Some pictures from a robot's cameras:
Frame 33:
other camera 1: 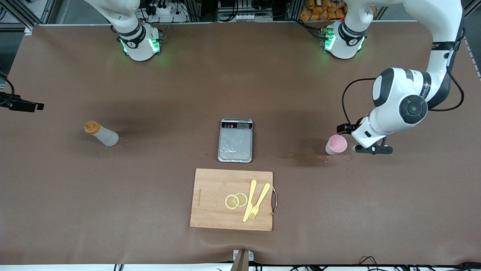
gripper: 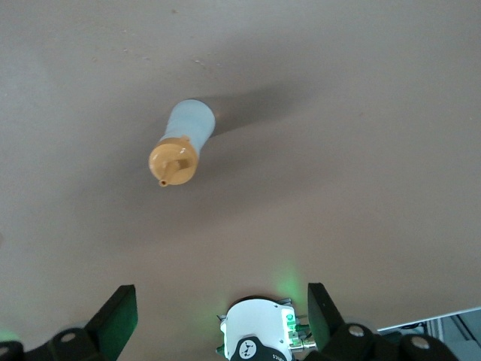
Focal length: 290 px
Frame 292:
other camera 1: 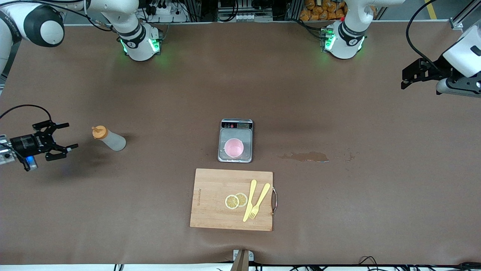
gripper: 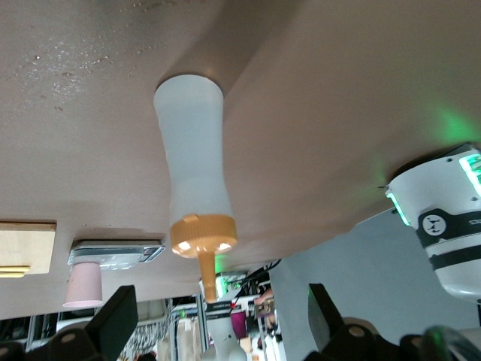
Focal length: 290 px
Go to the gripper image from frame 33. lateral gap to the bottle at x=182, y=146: left: 54 millimeters
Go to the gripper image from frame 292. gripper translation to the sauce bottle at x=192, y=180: left: 29 millimeters, up: 52 millimeters, forward: 76 millimeters
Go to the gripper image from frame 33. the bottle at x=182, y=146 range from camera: 324 millimeters
